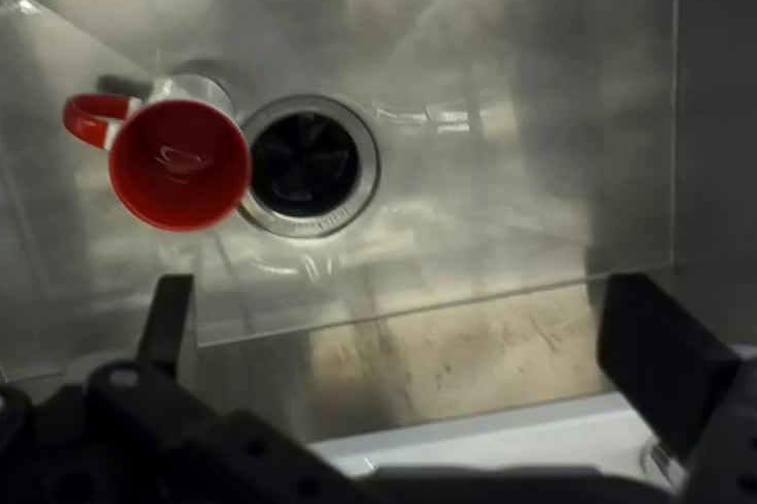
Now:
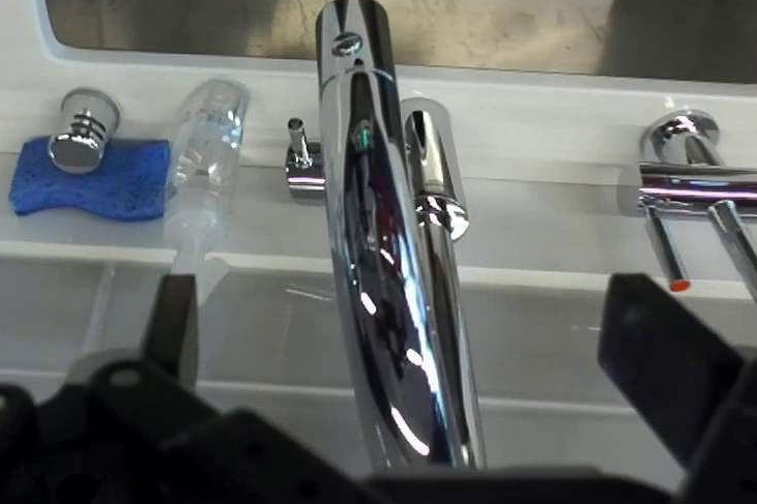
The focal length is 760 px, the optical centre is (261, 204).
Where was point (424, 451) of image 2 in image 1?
out of view
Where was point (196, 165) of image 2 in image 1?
out of view
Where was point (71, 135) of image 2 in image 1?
out of view
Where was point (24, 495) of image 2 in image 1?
on the gripper
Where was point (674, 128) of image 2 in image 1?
hidden
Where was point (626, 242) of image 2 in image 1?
out of view
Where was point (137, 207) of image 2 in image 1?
out of view
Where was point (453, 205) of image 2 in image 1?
out of view
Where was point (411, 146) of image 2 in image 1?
out of view
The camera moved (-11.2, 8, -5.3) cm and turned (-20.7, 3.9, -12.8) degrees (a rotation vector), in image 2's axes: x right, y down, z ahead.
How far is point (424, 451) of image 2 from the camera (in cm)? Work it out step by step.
Same point in image 1: out of view, so can't triangulate
Depth ≈ 22.6 cm
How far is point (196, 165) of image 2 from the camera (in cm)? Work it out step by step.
Same point in image 1: out of view, so can't triangulate
Depth ≈ 53.3 cm
